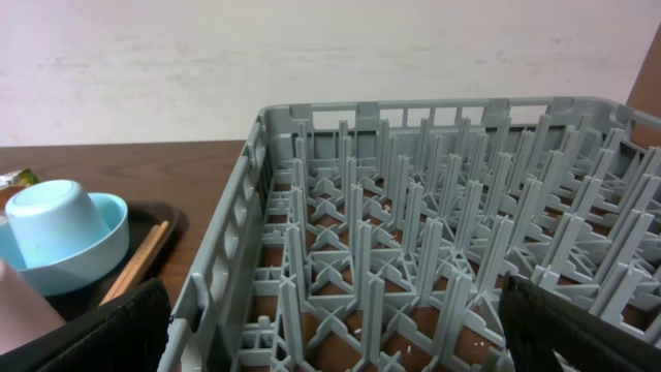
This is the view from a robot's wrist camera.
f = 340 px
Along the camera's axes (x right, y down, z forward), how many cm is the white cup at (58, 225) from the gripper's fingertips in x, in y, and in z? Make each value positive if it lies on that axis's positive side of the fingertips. -23.3, 0.1, 19.2
